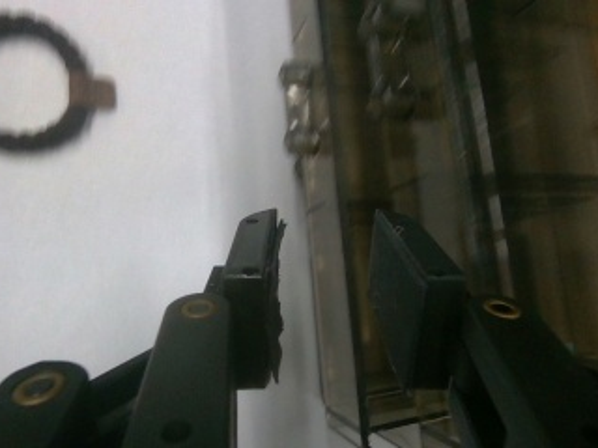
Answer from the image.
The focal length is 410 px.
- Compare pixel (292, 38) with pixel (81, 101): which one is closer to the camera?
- Pixel (81, 101).
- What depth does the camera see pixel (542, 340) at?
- 63 mm.
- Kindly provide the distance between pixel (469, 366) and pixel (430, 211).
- 38 mm.
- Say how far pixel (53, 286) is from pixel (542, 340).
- 164 mm.
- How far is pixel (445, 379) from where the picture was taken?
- 79 mm.
